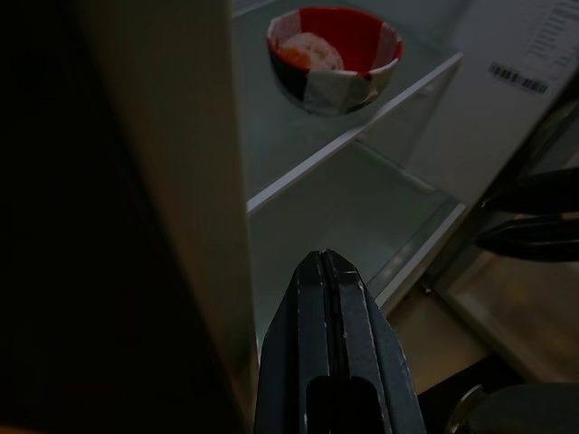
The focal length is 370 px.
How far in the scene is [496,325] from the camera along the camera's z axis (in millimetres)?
721

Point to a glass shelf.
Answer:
(363, 208)

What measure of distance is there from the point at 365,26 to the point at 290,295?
0.371 m

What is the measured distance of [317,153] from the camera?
345 mm

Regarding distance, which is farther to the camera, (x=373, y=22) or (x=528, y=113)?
(x=528, y=113)

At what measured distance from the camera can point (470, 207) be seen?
61.1 cm

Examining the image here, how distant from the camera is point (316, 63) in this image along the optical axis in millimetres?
345

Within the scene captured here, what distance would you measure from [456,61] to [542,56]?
3.65 inches

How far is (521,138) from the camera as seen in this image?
49.6cm

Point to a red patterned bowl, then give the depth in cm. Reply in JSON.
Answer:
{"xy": [335, 54], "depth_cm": 36.3}

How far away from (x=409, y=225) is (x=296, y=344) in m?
0.553

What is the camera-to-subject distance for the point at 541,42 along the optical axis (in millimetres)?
415

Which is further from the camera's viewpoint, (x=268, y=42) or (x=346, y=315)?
(x=268, y=42)

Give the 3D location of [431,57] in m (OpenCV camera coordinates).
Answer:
(0.179, -0.207, 0.475)

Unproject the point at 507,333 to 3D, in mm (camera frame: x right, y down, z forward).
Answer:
(416, 228, 709)

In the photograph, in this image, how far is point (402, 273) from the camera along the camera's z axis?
53.3 cm

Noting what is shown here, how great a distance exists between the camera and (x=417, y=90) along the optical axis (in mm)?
420

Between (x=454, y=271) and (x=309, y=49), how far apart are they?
0.555 metres

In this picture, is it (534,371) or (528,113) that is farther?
(534,371)
